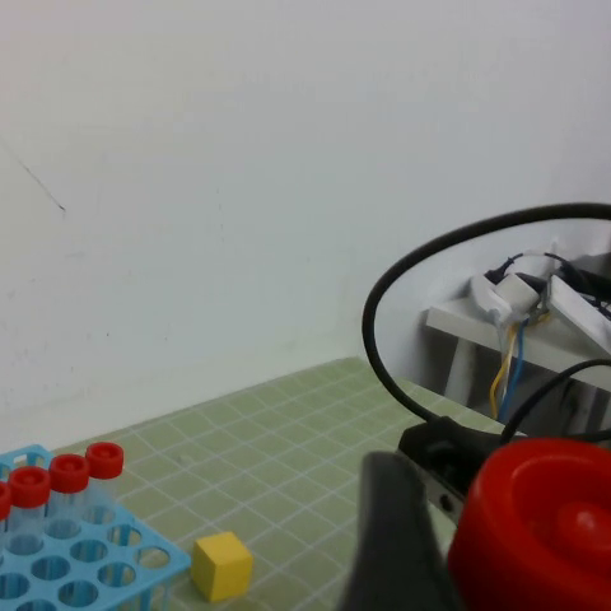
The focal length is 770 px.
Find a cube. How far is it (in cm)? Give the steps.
Position in the image: (223, 565)
Edge pixels: (191, 574), (252, 559)
Apparent size = sqrt((252 - 191)**2 + (574 - 559)**2) = 63 px
Physical size ~ 4.3 cm
Distance from the camera = focal length * physical size / apparent size = 770 * 4.3 / 63 = 52.6 cm
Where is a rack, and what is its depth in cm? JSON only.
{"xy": [40, 579], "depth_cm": 43.5}
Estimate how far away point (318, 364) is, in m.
0.95
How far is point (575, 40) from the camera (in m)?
1.15
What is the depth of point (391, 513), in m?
0.09
